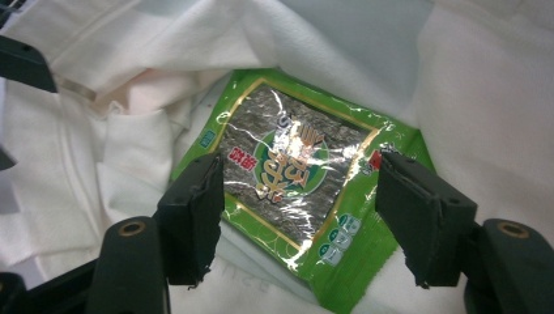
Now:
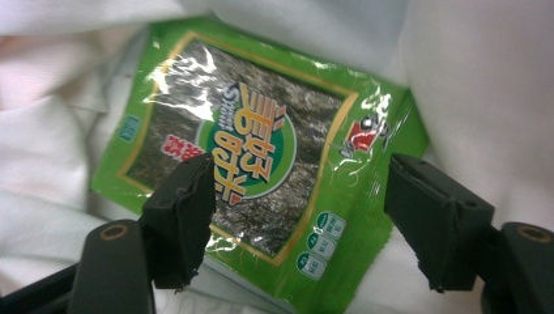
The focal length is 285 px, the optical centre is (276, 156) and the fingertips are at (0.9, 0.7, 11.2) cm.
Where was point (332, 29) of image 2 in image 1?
[363, 83]
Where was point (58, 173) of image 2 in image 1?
[153, 163]
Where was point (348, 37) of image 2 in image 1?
[374, 89]
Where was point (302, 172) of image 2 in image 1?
[330, 184]
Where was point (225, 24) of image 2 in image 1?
[287, 74]
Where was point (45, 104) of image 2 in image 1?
[158, 114]
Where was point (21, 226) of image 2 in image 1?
[126, 193]
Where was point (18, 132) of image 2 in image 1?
[138, 130]
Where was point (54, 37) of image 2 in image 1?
[174, 72]
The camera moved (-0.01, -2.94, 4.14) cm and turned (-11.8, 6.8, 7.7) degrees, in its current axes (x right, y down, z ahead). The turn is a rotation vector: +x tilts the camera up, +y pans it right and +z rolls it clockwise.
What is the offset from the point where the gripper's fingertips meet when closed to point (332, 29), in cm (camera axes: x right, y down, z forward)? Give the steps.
Match in image 1: (363, 83)
Lens distortion: small
Without the rotation = (363, 83) rotated by (11.8, -6.8, -7.7) degrees = (318, 9)
Parallax in y = 9 − 29 = -20 px
Pixels from centre = 9 − 156 = -147 px
Depth = (focal length × move down − pixels from centre × move ahead) / parallax = (285 × (-2.94) − (-147) × 4.14) / (-20) = (-837.9 − (-608.58)) / (-20) = -229.32 / (-20) = 11.5 cm
Right of the camera = (x − centre x) × depth / focal length = (332 − 276) × 11.5 / 285 = 2.3 cm
Down from the camera = (y − centre y) × depth / focal length = (29 − 156) × 11.5 / 285 = -5.1 cm
From the fingertips = (right, down, depth) − fingertips = (2.3, -5.1, 11.5) − (0.9, 0.7, 11.2) = (1.4, -5.8, 0.3) cm
If I closed now, would that point be between the fingertips? no
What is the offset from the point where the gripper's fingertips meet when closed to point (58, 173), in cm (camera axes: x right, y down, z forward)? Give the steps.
Match in image 1: (153, 163)
Lens distortion: small
Without the rotation = (153, 163) rotated by (11.8, -6.8, -7.7) degrees = (107, 123)
Parallax in y = 123 − 173 = -50 px
Pixels from centre = 123 − 156 = -33 px
Depth = (focal length × move down − pixels from centre × move ahead) / parallax = (285 × (-2.94) − (-33) × 4.14) / (-50) = (-837.9 − (-136.62)) / (-50) = -701.28 / (-50) = 14.0 cm
Right of the camera = (x − centre x) × depth / focal length = (58 − 276) × 14.0 / 285 = -10.7 cm
Down from the camera = (y − centre y) × depth / focal length = (173 − 156) × 14.0 / 285 = 0.8 cm
From the fingertips = (right, down, depth) − fingertips = (-10.7, 0.8, 14.0) − (0.9, 0.7, 11.2) = (-11.6, 0.1, 2.8) cm
If I closed now, would that point be between the fingertips? no
